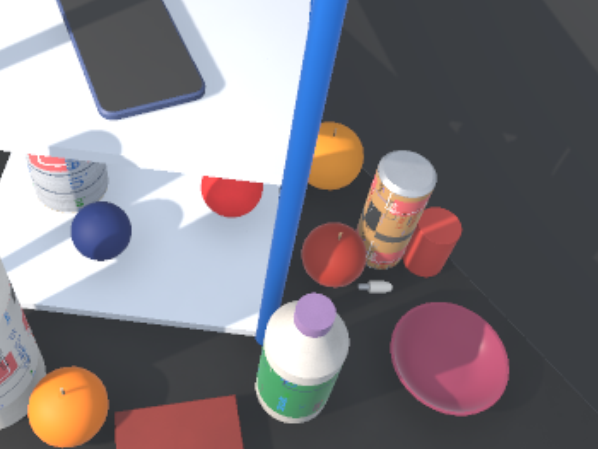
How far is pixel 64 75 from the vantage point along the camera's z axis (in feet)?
1.601

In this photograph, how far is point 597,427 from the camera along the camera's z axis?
26.15 inches

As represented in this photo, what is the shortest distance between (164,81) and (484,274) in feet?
2.712

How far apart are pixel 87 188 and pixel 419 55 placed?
584 mm

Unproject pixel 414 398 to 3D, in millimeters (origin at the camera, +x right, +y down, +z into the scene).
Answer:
(104, 158, 657)

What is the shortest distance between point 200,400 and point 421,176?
273 mm

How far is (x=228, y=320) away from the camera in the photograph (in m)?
0.663

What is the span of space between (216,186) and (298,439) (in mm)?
244

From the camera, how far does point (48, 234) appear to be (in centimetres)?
68.9

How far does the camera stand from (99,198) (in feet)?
2.336

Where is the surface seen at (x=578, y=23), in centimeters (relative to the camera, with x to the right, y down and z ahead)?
(32.2, -23.3, 81.6)

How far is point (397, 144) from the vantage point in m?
1.211

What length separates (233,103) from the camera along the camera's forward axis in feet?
1.618

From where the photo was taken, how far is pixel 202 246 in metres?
0.703
